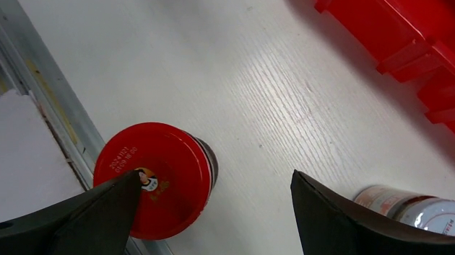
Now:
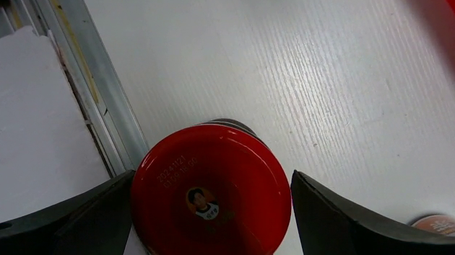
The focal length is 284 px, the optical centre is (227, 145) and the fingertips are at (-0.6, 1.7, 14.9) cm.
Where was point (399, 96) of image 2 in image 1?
[319, 95]
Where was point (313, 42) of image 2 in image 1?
[242, 65]
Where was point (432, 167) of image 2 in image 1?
[361, 147]
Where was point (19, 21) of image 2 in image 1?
[4, 88]
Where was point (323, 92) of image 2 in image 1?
[258, 102]
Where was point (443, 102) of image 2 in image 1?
[356, 94]
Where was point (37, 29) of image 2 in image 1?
[20, 91]
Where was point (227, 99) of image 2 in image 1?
[182, 121]
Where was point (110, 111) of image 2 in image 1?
[88, 148]
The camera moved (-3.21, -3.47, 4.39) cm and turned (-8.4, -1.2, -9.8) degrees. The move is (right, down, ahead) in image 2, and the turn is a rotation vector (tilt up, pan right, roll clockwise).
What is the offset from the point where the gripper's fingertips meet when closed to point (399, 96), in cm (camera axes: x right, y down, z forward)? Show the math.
In image 1: (319, 95)
Lens distortion: small
With the camera's turn undone = (319, 95) rotated by (8.4, 1.2, 9.8) degrees = (340, 68)
Parallax in x = 340 − 399 = -59 px
Pixels from centre = 340 − 227 = 113 px
Depth = (focal length × move right − pixels from centre × move ahead) / parallax = (284 × (-3.21) − 113 × 4.39) / (-59) = (-911.64 − 496.07) / (-59) = -1407.71 / (-59) = 23.9 cm
Right of the camera ≈ 14.7 cm
Down from the camera ≈ -4.2 cm
Offset = (right, down, depth) − fingertips = (14.7, -4.2, 23.9) − (-0.6, 1.7, 14.9) = (15.3, -5.9, 9.0) cm
Between the fingers? no
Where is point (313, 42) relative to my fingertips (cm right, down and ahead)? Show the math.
In image 1: (242, 65)
Lens distortion: small
With the camera's turn undone = (242, 65) rotated by (8.4, 1.2, 9.8) degrees = (267, 22)
Parallax in x = 267 − 313 = -46 px
Pixels from centre = 267 − 227 = 40 px
Depth = (focal length × move right − pixels from centre × move ahead) / parallax = (284 × (-3.21) − 40 × 4.39) / (-46) = (-911.64 − 175.6) / (-46) = -1087.24 / (-46) = 23.6 cm
Right of the camera ≈ 7.3 cm
Down from the camera ≈ -8.7 cm
Offset = (right, down, depth) − fingertips = (7.3, -8.7, 23.6) − (-0.6, 1.7, 14.9) = (7.9, -10.4, 8.7) cm
Between the fingers? no
